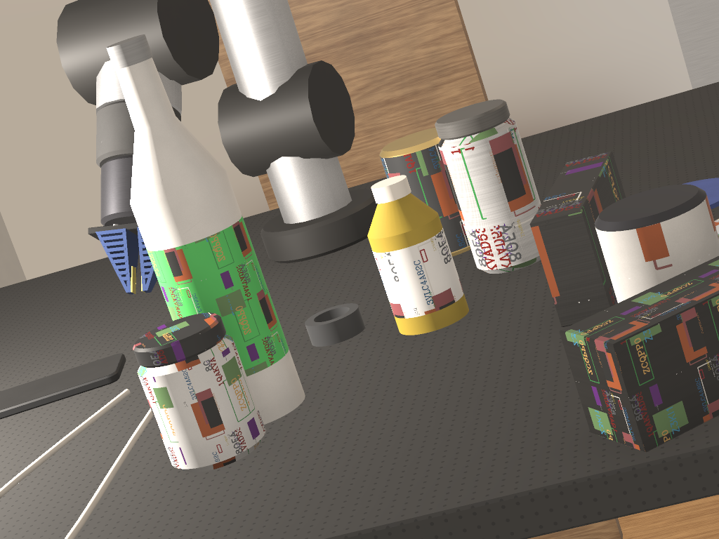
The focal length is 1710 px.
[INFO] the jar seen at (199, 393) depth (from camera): 120 centimetres
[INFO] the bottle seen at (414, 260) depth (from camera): 136 centimetres
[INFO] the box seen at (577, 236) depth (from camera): 125 centimetres
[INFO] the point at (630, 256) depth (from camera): 108 centimetres
